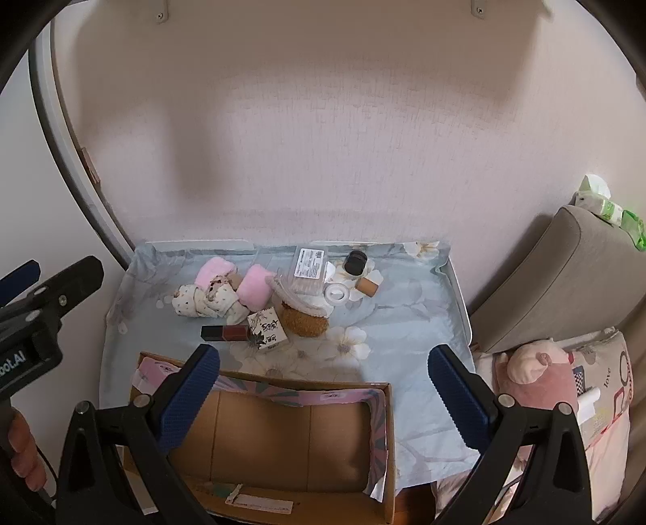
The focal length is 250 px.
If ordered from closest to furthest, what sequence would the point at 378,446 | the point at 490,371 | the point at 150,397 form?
the point at 150,397 < the point at 378,446 < the point at 490,371

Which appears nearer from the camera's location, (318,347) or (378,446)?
(378,446)

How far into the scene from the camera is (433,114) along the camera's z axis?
10.11 inches

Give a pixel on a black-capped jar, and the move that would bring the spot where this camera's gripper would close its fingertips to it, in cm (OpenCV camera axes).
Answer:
(355, 261), offset (5.7, -5.9, 31.4)

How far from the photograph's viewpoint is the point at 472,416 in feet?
0.205

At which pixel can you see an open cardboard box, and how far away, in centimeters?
[291,436], 28.6 centimeters

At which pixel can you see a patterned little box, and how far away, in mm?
(266,327), 375 mm

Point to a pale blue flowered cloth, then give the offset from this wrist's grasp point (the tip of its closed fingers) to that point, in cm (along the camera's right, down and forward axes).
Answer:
[403, 324], offset (13.4, 4.8, 26.7)

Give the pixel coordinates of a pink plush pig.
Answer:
(537, 375)

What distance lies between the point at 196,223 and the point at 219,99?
0.229m

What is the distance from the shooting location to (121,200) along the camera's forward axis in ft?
1.094

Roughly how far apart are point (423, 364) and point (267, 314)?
26.5 centimetres

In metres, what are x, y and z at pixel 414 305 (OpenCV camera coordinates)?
(0.160, 0.055, 0.415)

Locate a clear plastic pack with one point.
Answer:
[309, 266]

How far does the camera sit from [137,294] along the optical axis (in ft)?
1.347

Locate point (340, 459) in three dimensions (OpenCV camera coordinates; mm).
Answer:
(24, 251, 266)

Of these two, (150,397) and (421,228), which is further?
(421,228)

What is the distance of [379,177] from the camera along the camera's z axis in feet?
1.131

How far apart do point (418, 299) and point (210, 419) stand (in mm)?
400

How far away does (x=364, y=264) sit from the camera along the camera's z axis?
1.461ft

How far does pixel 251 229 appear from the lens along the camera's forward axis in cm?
42.2

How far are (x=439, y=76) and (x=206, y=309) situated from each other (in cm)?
49.9

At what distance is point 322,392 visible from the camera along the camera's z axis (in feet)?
0.826
